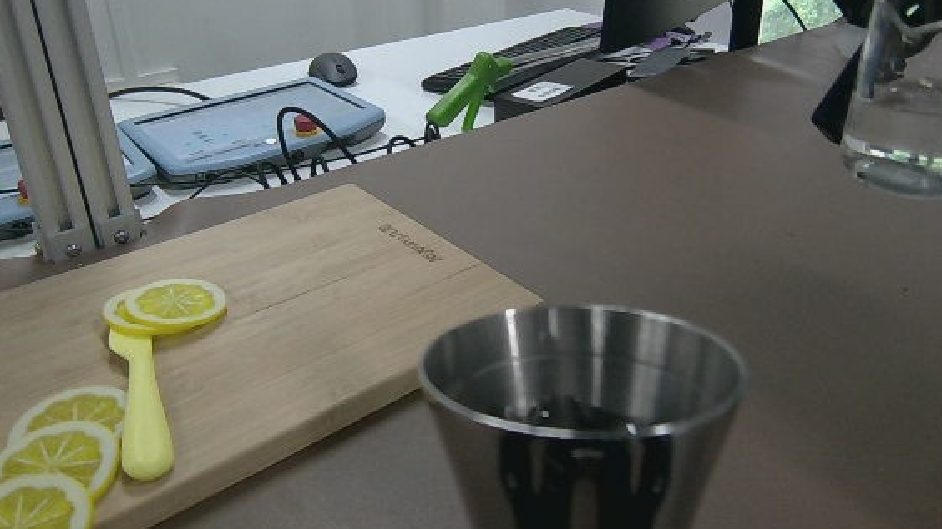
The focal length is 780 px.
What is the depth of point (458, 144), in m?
0.776
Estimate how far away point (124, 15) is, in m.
2.363
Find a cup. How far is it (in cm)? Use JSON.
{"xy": [582, 416], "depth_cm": 13.4}
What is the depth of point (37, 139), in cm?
52.4
